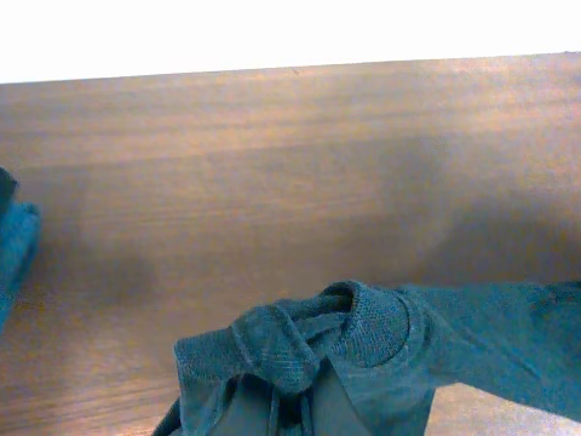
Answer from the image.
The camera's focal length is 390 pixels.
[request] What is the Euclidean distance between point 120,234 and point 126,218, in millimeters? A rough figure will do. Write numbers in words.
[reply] Nineteen millimetres.
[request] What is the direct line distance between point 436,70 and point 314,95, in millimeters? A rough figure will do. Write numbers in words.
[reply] One hundred eighty-six millimetres.
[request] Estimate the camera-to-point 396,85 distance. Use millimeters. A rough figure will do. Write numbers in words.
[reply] Five hundred thirty-five millimetres.
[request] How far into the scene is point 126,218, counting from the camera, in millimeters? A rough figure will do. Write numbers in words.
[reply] Four hundred twelve millimetres.
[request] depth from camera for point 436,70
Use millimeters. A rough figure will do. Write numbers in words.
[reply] Five hundred fifty-four millimetres.
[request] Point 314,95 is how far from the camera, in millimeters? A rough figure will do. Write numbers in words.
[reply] Five hundred twenty millimetres.
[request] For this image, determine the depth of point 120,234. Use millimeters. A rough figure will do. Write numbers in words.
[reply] Four hundred three millimetres.
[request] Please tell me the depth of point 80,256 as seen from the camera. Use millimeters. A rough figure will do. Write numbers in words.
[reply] Three hundred eighty-eight millimetres.
